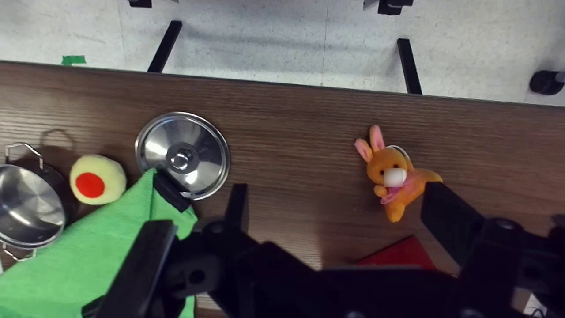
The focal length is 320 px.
Q1. Calculate the distance from the spot at pixel (465, 211) to the stuffed animal located at (403, 191). [meters] Answer in a sentence.
A1. Going straight from the spot at pixel (465, 211) to the stuffed animal located at (403, 191) covers 0.207 m.

Q2. Calculate the distance from the spot at pixel (467, 240) to the spot at pixel (536, 149). [meters] Answer in a sentence.
A2. Going straight from the spot at pixel (467, 240) to the spot at pixel (536, 149) covers 0.280 m.

Q3. Calculate the distance from the spot at pixel (274, 229) to the spot at pixel (158, 173). [meters] Answer in a sentence.
A3. Going straight from the spot at pixel (274, 229) to the spot at pixel (158, 173) covers 0.138 m.

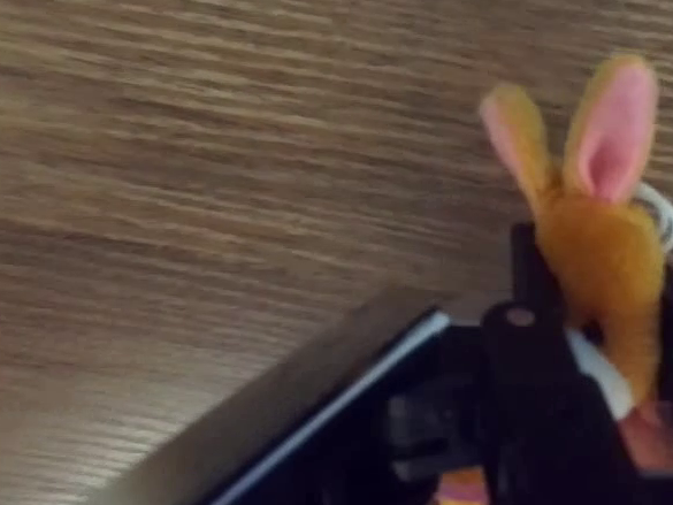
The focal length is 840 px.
Q4. Calculate the distance from the stuffed animal located at (605, 235) to the spot at pixel (144, 171). [meters] Answer in a sentence.
A4. Going straight from the stuffed animal located at (605, 235) to the spot at pixel (144, 171) covers 0.123 m.

Q5. Calculate the distance from the spot at pixel (121, 364) to the spot at pixel (269, 336). [meters] Answer in a sentence.
A5. Going straight from the spot at pixel (121, 364) to the spot at pixel (269, 336) covers 0.042 m.

Q6. Calculate the distance from the spot at pixel (362, 255) to the spot at pixel (538, 74). [meters] Answer in a sentence.
A6. Going straight from the spot at pixel (362, 255) to the spot at pixel (538, 74) covers 0.066 m.

